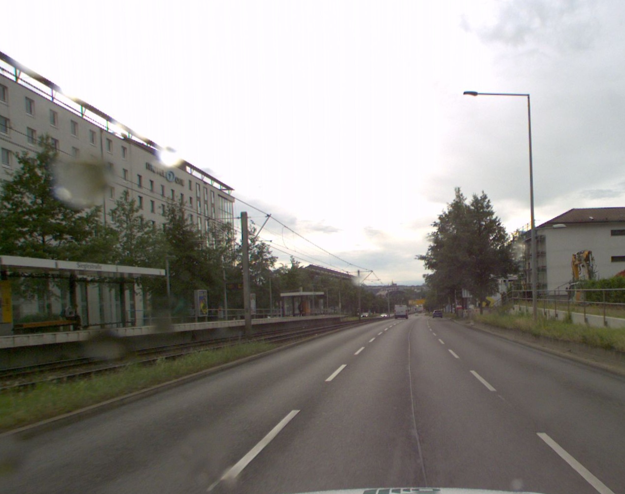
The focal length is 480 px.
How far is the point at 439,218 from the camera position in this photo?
222ft

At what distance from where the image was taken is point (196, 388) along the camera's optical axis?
10.1 m

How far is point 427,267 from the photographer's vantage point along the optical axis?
6723 centimetres

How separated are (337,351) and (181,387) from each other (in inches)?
344

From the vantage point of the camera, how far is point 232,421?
684 cm

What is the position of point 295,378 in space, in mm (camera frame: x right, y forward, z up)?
(-343, 11152, -3042)

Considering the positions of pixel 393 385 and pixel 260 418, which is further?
pixel 393 385

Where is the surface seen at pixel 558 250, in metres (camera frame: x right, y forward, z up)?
(31.04, 56.05, -0.19)

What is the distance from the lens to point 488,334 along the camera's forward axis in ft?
88.6

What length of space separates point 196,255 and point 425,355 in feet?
141

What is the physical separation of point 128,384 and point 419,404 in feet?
18.4

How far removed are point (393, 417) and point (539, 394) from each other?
3.19m

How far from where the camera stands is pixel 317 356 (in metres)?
16.4

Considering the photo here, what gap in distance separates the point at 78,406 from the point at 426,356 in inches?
406

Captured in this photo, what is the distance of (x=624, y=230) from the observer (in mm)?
54923

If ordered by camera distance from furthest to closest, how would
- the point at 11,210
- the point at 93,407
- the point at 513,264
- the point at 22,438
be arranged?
1. the point at 513,264
2. the point at 11,210
3. the point at 93,407
4. the point at 22,438

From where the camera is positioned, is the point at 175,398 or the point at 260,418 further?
the point at 175,398

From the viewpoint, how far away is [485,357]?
1436cm

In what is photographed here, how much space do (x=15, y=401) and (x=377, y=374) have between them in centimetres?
688

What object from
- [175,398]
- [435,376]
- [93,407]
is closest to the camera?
[93,407]

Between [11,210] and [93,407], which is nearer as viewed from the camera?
[93,407]

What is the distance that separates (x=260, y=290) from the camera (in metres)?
76.3

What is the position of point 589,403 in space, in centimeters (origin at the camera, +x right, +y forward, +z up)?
(451, 690, -248)
